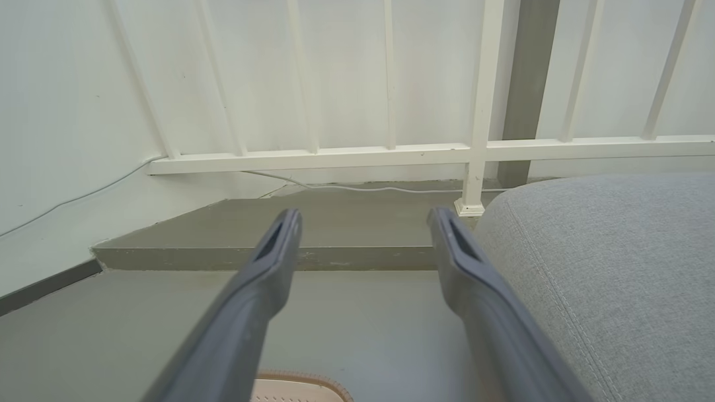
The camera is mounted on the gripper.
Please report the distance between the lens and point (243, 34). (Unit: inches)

The camera is 34.1 in from point (243, 34).

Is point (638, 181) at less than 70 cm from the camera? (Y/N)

Y

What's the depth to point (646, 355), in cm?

Estimated at 22.3 cm.

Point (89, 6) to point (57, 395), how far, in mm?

~782 mm

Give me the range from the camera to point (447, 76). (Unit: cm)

I'd estimate 89.0 cm.

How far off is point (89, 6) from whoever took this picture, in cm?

Somewhere near 64.5 cm.

